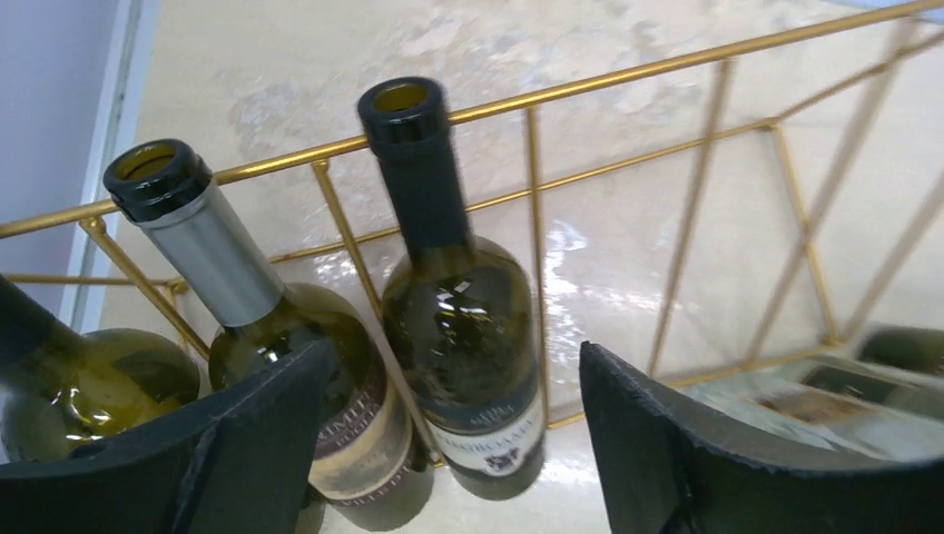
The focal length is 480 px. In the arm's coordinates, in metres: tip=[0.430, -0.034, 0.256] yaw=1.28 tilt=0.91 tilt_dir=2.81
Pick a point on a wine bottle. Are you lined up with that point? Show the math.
Wine bottle: pixel (92, 383)
Spot straight below the gripper: (450, 336)
Error right in the image ~ -0.146 m
Error up in the image ~ -0.020 m
Image right, in the arm's axes = (cos(yaw), sin(yaw)) = (cos(1.28), sin(1.28)) = (0.287, 0.958)
Image up, in the arm's axes = (-sin(yaw), cos(yaw)) = (-0.958, 0.287)
Move = error right * image right + error up * image up = -0.146 * (0.287, 0.958) + (-0.020) * (-0.958, 0.287) = (-0.023, -0.146) m
New position = tip + move = (0.430, -0.034) + (-0.023, -0.146) = (0.407, -0.180) m
Length of the move = sqrt((-0.023)**2 + (-0.146)**2) = 0.148 m
Lined up (within 0.02 m)? 0.148 >= 0.02, so no
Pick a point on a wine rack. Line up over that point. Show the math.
Wine rack: pixel (810, 32)
Spot straight below the gripper: (450, 336)
Error right in the image ~ 0.144 m
Error up in the image ~ 0.126 m
Image right, in the arm's axes = (cos(yaw), sin(yaw)) = (cos(1.28), sin(1.28)) = (0.287, 0.958)
Image up, in the arm's axes = (-sin(yaw), cos(yaw)) = (-0.958, 0.287)
Move = error right * image right + error up * image up = 0.144 * (0.287, 0.958) + 0.126 * (-0.958, 0.287) = (-0.079, 0.174) m
New position = tip + move = (0.430, -0.034) + (-0.079, 0.174) = (0.351, 0.140) m
Length of the move = sqrt((-0.079)**2 + 0.174**2) = 0.191 m
Lined up before moving (within 0.02 m)? 0.191 >= 0.02, so no
